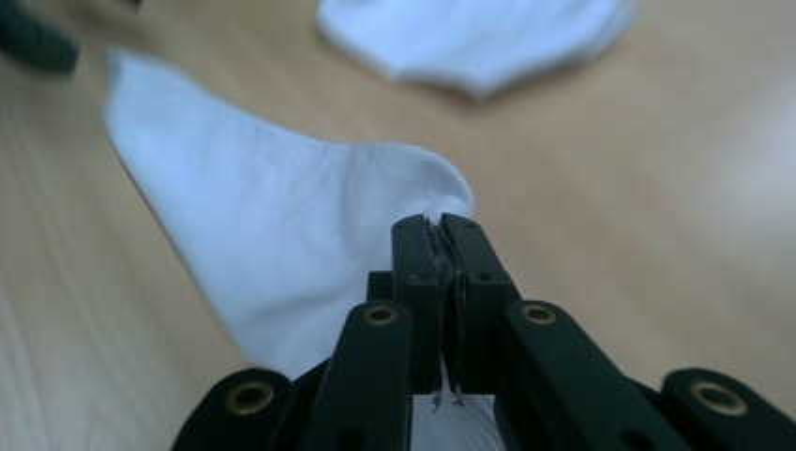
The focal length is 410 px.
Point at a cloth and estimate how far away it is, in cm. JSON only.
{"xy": [472, 46], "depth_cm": 19.1}
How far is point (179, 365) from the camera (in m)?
0.14
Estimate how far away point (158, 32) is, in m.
0.21
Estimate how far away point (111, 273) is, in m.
0.15
